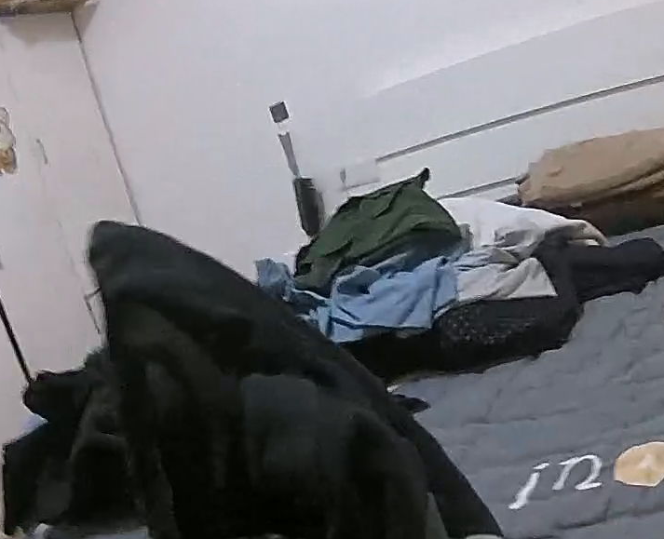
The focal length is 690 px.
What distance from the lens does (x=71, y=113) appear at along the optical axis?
103.34 inches

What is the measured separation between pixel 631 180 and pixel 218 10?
5.259ft

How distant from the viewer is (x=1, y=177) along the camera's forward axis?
2.287 metres

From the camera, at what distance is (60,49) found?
2624mm

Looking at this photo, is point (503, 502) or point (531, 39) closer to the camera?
point (503, 502)

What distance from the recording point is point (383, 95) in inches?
82.46

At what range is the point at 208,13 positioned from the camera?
7.784 feet

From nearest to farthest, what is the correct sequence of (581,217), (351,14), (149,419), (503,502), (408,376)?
(149,419)
(503,502)
(408,376)
(581,217)
(351,14)

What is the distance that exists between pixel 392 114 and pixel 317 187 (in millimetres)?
395

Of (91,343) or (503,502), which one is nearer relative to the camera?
(503,502)

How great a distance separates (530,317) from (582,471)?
0.389 meters

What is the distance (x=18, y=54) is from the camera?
2.444 meters

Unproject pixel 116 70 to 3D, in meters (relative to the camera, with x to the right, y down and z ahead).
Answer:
(-0.875, -0.823, 2.662)

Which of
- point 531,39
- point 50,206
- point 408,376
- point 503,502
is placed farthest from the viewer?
point 50,206

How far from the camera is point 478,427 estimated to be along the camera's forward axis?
2.393ft

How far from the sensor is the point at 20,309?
225.3 cm

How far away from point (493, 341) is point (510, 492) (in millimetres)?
366

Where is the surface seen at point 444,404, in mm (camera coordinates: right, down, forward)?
(138, 165, 833)

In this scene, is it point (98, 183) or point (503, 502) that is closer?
point (503, 502)

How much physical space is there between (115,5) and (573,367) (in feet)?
7.978

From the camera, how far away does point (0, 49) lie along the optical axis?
2.377 m

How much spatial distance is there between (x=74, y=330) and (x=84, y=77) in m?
1.059

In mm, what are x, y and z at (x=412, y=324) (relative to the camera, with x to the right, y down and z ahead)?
(110, 75, 954)
